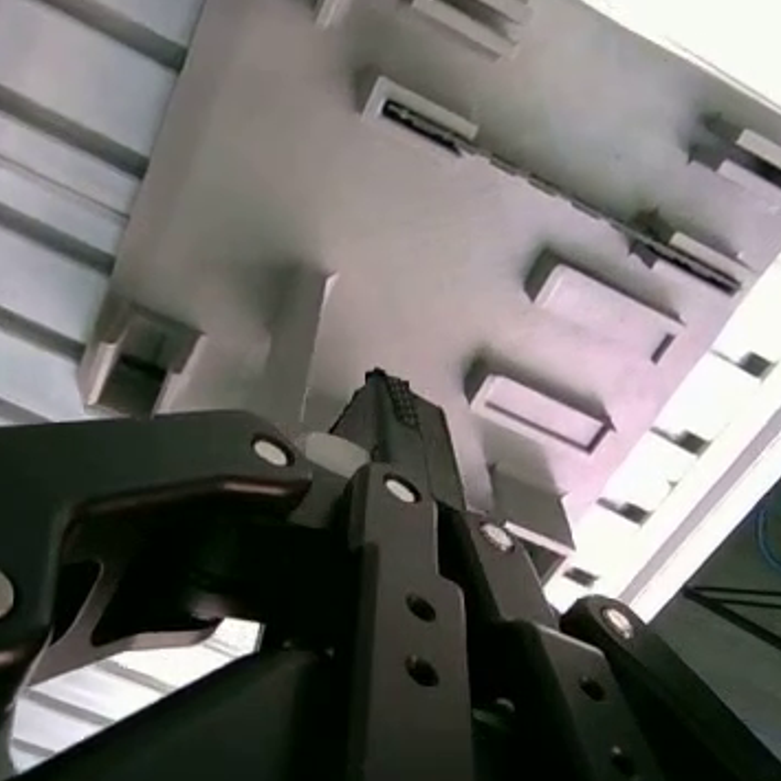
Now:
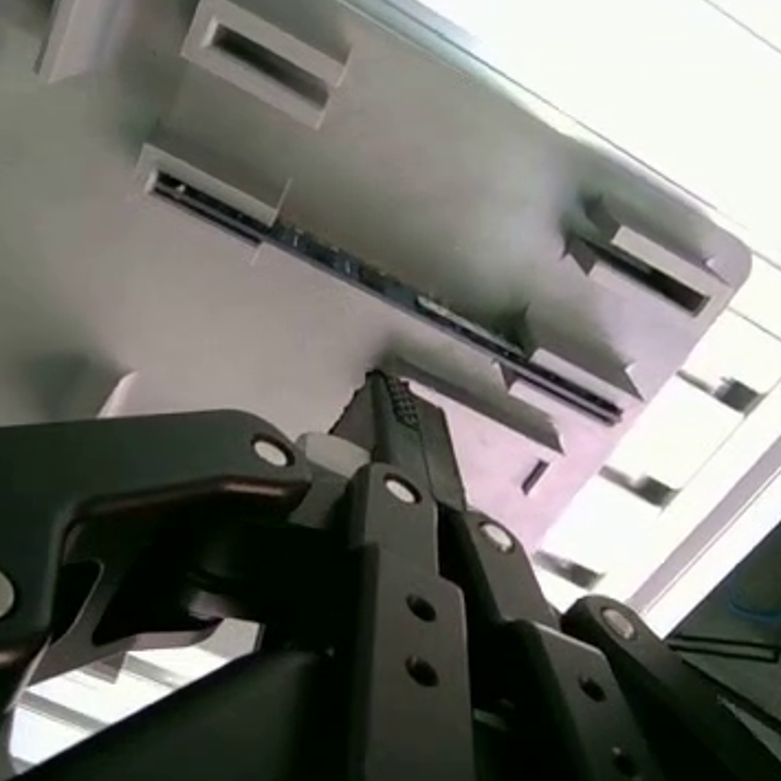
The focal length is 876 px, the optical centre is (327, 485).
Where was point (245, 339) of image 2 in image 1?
[429, 243]
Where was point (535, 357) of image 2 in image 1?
[673, 239]
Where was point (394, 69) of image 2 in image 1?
[561, 16]
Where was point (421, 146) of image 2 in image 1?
[579, 77]
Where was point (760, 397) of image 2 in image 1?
out of view
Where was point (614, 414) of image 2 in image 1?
[735, 285]
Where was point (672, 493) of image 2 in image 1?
[770, 366]
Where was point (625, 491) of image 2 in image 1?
[731, 365]
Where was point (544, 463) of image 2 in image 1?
[671, 336]
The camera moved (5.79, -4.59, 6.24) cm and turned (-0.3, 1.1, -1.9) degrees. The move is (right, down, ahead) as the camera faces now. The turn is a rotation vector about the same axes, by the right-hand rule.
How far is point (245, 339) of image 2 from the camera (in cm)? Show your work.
Same point in image 1: (429, 243)
Lens distortion: small
Without the rotation = (429, 243) rotated by (0.3, -1.1, 1.9) degrees = (420, 242)
Parallax in x = 420 − 245 = 175 px
Pixels from centre = 420 − 327 = 93 px
Depth = (focal length × move right − pixels from centre × move ahead) / parallax = (876 × 5.79 − 93 × 6.24) / 175 = (5072.04 − 580.32) / 175 = 4491.72 / 175 = 25.7 cm
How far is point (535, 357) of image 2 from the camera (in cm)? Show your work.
Same point in image 1: (673, 239)
Lens distortion: small
Without the rotation = (673, 239) rotated by (0.3, -1.1, 1.9) degrees = (662, 247)
Parallax in x = 662 − 535 = 127 px
Pixels from centre = 662 − 327 = 335 px
Depth = (focal length × move right − pixels from centre × move ahead) / parallax = (876 × 5.79 − 335 × 6.24) / 127 = (5072.04 − 2090.4) / 127 = 2981.64 / 127 = 23.5 cm
